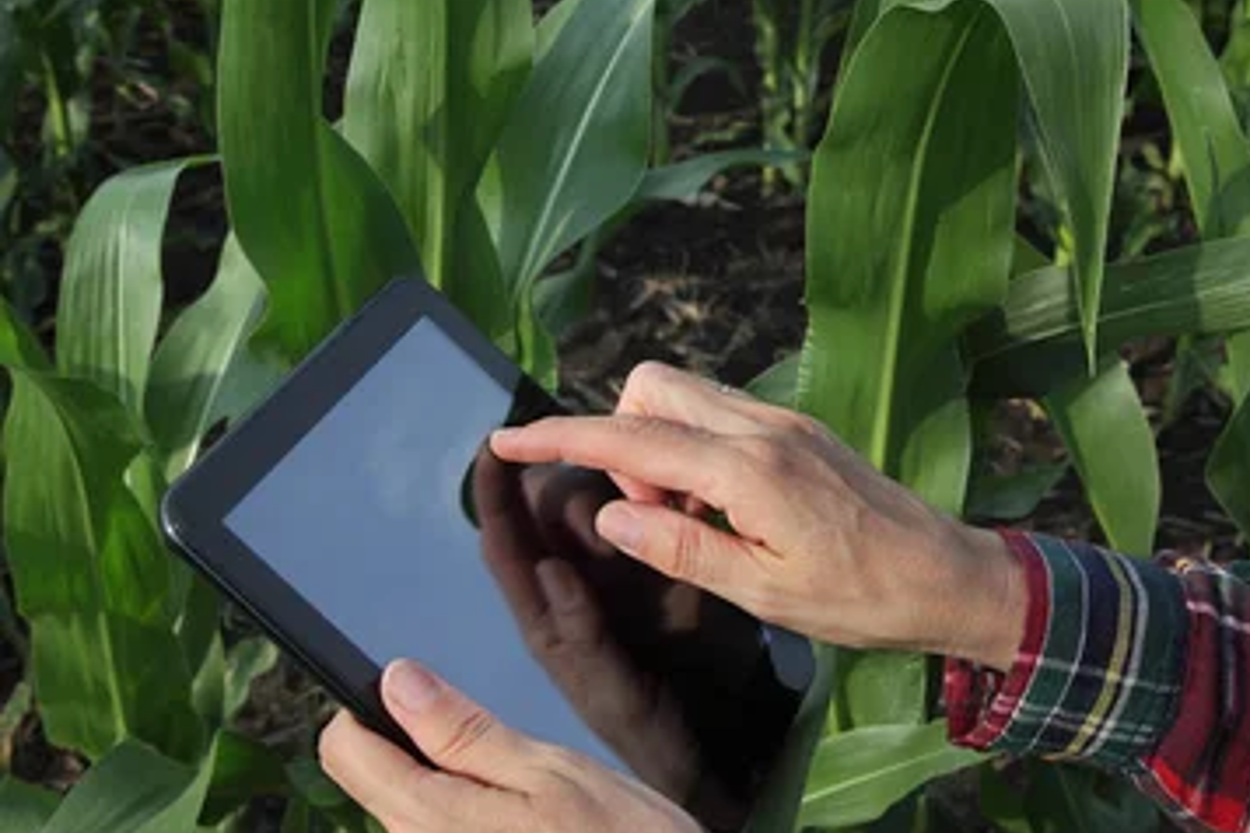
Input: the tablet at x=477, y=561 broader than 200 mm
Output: No.
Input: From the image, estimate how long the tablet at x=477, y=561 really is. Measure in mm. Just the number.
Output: 198
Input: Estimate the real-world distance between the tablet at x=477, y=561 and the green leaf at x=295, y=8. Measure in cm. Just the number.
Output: 19.6
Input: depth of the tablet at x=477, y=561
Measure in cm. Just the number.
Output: 97.9
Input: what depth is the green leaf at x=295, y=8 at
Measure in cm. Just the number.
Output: 102.3
